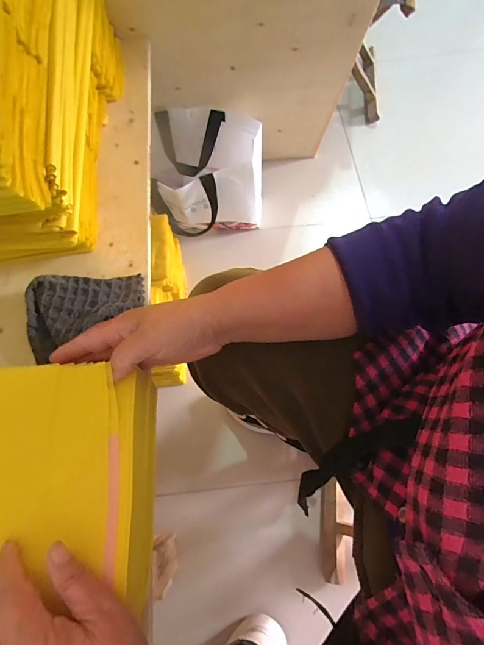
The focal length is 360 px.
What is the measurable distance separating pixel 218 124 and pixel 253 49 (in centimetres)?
18.7

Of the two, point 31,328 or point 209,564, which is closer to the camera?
point 31,328

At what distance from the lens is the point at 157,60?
0.653 meters

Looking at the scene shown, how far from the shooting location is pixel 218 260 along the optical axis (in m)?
0.939

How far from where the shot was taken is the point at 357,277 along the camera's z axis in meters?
0.297

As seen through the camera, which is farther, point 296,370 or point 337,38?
point 337,38

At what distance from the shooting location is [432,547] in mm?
175

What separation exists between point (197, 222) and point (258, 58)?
13.81 inches

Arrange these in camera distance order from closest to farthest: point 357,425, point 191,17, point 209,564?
point 357,425
point 191,17
point 209,564

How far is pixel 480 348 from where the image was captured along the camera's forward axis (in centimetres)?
17.6

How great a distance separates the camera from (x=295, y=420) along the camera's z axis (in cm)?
37.0

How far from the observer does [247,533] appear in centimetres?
68.2

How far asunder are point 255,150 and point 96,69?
1.416ft

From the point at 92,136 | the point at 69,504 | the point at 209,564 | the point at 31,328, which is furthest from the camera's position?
the point at 209,564

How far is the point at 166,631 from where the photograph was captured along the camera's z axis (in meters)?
0.610

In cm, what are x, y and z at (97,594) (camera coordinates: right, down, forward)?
(-9.0, 17.0, 22.2)

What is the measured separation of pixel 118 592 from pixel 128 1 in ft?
2.408

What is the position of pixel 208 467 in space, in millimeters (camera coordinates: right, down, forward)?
(-68, 292, 718)

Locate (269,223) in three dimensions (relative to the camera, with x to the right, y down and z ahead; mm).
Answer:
(71, -258, 925)

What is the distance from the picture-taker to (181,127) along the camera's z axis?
80.2 cm

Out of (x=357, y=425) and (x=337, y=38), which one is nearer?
(x=357, y=425)

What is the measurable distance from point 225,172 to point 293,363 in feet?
1.728

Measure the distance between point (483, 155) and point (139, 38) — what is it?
134.5 cm
